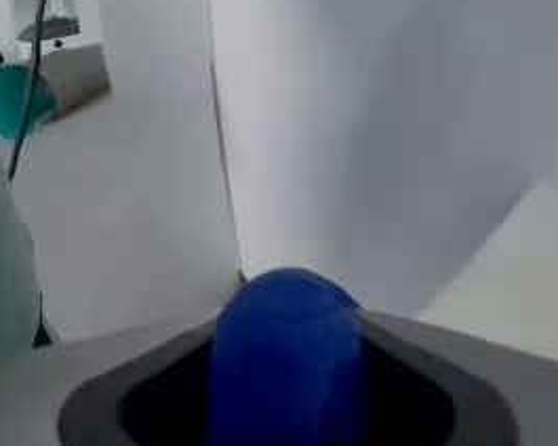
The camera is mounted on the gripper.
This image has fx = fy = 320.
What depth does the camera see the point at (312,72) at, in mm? 446 millimeters.
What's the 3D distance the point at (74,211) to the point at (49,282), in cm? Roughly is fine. 20 centimeters.
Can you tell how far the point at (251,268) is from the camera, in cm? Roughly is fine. 96 centimeters.
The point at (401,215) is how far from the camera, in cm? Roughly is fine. 43 centimeters.
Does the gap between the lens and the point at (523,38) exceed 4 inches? Yes.
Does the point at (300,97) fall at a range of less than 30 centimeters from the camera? No.
